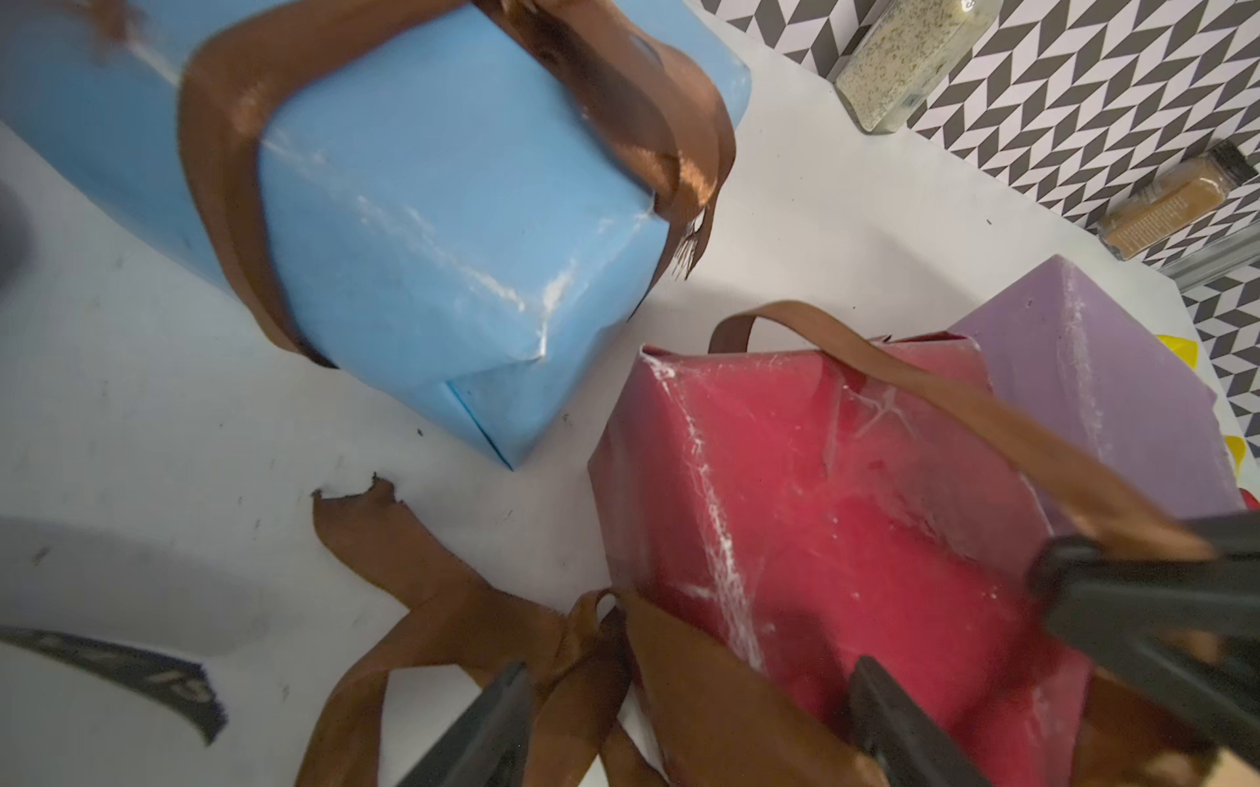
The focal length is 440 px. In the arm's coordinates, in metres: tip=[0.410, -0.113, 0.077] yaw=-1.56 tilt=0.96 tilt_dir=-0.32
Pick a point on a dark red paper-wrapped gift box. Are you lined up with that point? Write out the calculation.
Dark red paper-wrapped gift box: at (811, 515)
Where the gripper would land if lowered vertically: (589, 647)
Error right in the image ≈ 0.028 m
Error up in the image ≈ 0.028 m
Image right, in the arm's axes = (cos(yaw), sin(yaw)) = (cos(-1.56), sin(-1.56)) = (0.011, -1.000)
Image up, in the arm's axes = (-sin(yaw), cos(yaw)) = (1.000, 0.011)
Move = error right * image right + error up * image up = 0.028 * (0.011, -1.000) + 0.028 * (1.000, 0.011) = (0.028, -0.028) m
Goal = tip + move = (0.410, -0.113) + (0.028, -0.028) = (0.438, -0.141) m
Distance to move = sqrt(0.028^2 + (-0.028)^2) = 0.040 m
Lined up (within 0.02 m)? 0.040 >= 0.02, so no
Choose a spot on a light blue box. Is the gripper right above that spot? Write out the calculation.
Light blue box: at (470, 236)
Where the gripper would land if lowered vertically: (589, 647)
Error right in the image ≈ -0.050 m
Error up in the image ≈ 0.075 m
Image right, in the arm's axes = (cos(yaw), sin(yaw)) = (cos(-1.56), sin(-1.56)) = (0.011, -1.000)
Image up, in the arm's axes = (-sin(yaw), cos(yaw)) = (1.000, 0.011)
Move = error right * image right + error up * image up = -0.050 * (0.011, -1.000) + 0.075 * (1.000, 0.011) = (0.074, 0.051) m
Goal = tip + move = (0.410, -0.113) + (0.074, 0.051) = (0.484, -0.062) m
Distance to move = sqrt(0.074^2 + 0.051^2) = 0.090 m
Lined up (within 0.02 m)? 0.090 >= 0.02, so no
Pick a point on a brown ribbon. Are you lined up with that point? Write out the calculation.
Brown ribbon: at (650, 102)
Where the gripper would land if lowered vertically: (589, 647)
Error right in the image ≈ -0.018 m, ignoring height (the point only appears right of the landing spot because of the viewpoint)
Error up in the image ≈ 0.110 m
Image right, in the arm's axes = (cos(yaw), sin(yaw)) = (cos(-1.56), sin(-1.56)) = (0.011, -1.000)
Image up, in the arm's axes = (-sin(yaw), cos(yaw)) = (1.000, 0.011)
Move = error right * image right + error up * image up = -0.018 * (0.011, -1.000) + 0.110 * (1.000, 0.011) = (0.110, 0.019) m
Goal = tip + move = (0.410, -0.113) + (0.110, 0.019) = (0.520, -0.094) m
Distance to move = sqrt(0.110^2 + 0.019^2) = 0.112 m
Lined up (within 0.02 m)? 0.112 >= 0.02, so no
